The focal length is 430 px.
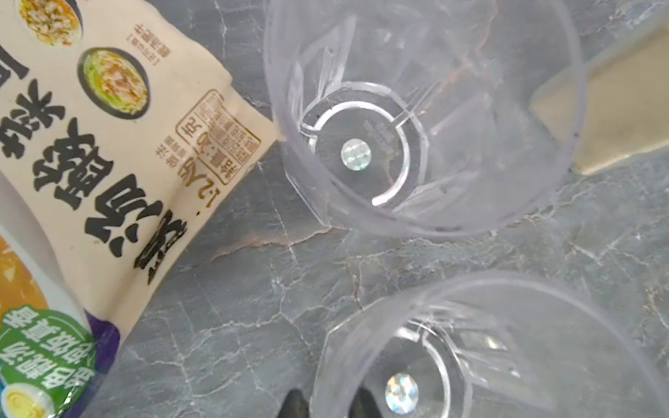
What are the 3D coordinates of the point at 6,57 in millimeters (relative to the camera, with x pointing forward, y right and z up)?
(145, -116, 50)

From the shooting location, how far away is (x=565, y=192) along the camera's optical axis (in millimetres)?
205

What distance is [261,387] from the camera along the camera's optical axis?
172 millimetres

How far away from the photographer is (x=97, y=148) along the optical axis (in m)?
0.142

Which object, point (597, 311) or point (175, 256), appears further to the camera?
point (597, 311)

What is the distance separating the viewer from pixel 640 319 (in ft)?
0.662

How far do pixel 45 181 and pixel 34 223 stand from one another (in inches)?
0.52

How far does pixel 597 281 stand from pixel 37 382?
0.225 meters

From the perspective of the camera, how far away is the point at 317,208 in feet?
0.604

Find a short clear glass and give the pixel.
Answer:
[503,389]

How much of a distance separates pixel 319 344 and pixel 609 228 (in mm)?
145

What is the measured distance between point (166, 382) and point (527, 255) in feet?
0.519

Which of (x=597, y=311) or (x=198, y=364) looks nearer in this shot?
(x=198, y=364)

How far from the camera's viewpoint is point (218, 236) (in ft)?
0.579

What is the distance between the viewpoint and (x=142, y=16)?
146 mm

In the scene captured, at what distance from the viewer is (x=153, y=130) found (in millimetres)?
145

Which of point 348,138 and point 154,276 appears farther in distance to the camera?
point 348,138

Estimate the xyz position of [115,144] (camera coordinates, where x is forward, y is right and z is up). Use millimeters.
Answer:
(143, -74, 21)
